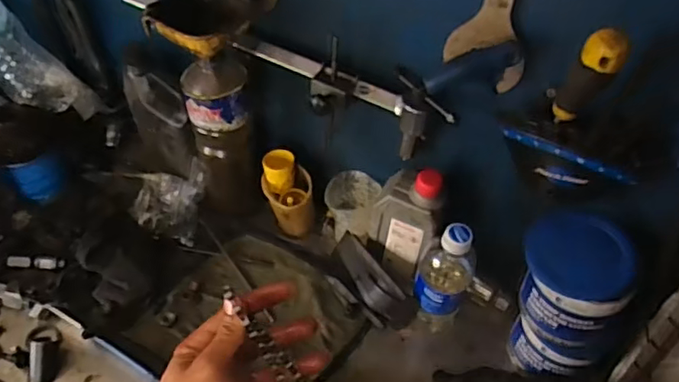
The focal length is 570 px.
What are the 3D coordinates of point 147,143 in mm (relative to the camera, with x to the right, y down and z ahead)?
(-280, -69, 834)

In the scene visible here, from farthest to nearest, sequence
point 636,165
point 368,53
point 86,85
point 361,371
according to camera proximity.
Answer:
point 86,85 → point 361,371 → point 368,53 → point 636,165

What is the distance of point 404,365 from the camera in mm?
696

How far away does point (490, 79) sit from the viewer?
512 mm

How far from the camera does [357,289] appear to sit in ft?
2.38

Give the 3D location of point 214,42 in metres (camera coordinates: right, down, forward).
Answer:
(-0.124, -0.147, 0.570)

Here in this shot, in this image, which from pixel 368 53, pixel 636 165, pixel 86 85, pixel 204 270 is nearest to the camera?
pixel 636 165

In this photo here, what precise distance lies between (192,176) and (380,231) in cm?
26.9

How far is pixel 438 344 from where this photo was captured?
716mm

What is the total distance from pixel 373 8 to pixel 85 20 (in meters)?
0.43

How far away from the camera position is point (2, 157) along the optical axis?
745 mm

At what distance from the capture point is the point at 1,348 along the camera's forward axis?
0.67 m

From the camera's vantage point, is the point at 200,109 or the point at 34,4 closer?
the point at 200,109

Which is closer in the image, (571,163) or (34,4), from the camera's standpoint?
(571,163)

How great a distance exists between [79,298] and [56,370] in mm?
84

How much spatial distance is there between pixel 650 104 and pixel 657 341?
23.6cm

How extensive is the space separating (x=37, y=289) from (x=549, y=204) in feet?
1.98

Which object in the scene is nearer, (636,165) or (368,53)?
(636,165)

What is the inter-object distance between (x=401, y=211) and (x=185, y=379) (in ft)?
1.05

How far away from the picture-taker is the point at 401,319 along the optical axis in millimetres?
695

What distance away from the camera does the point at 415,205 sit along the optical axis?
64.2 centimetres

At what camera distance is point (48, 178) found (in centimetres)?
80.6

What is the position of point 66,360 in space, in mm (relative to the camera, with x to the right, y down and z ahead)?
(-314, 195, 656)
